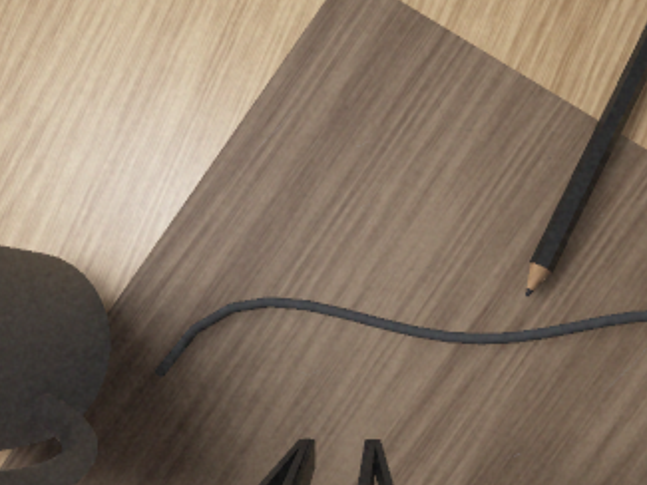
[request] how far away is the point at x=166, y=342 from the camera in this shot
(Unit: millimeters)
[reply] 238 mm
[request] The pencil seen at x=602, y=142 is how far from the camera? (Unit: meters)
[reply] 0.194 m
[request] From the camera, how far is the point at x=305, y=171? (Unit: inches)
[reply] 9.1 in
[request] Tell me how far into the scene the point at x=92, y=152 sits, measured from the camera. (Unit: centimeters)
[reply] 26.1 cm
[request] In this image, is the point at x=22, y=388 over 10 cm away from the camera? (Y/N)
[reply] Y
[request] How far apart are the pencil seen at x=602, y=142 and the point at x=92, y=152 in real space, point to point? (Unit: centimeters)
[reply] 19.2 cm
